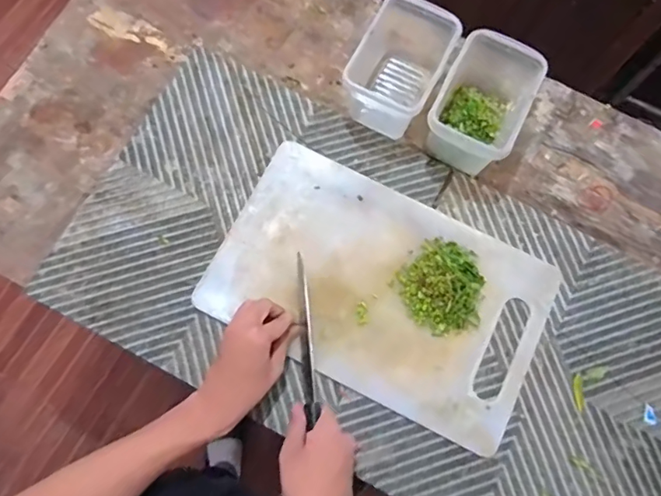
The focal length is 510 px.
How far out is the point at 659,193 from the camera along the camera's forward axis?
0.691 meters

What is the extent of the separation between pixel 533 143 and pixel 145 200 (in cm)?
52.3

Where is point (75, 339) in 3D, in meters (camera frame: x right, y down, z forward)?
(-0.755, 0.270, 1.509)

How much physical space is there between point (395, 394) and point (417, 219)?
218mm

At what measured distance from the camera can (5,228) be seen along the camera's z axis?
0.646 m

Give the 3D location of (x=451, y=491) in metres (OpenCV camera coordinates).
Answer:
(0.137, 0.276, 0.577)

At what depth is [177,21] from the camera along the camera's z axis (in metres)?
0.739

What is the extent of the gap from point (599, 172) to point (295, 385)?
19.54 inches

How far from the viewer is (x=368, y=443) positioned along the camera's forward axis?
0.590 meters

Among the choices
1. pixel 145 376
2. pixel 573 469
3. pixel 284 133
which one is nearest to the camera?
pixel 573 469

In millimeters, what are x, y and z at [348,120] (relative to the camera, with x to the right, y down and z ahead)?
(25, -174, 699)

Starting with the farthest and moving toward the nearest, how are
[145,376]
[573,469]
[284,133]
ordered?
[145,376]
[284,133]
[573,469]

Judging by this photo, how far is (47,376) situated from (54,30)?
3.637 feet

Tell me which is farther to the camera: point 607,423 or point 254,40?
point 254,40

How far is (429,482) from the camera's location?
1.895 ft

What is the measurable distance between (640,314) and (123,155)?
690 mm

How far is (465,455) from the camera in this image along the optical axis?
1.916ft

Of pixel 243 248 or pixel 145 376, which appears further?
pixel 145 376

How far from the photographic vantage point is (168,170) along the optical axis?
66.6 centimetres

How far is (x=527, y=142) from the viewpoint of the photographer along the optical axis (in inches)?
27.60

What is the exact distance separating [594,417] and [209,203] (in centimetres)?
53.5

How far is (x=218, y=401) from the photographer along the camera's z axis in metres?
0.522

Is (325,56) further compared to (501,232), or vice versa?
(325,56)
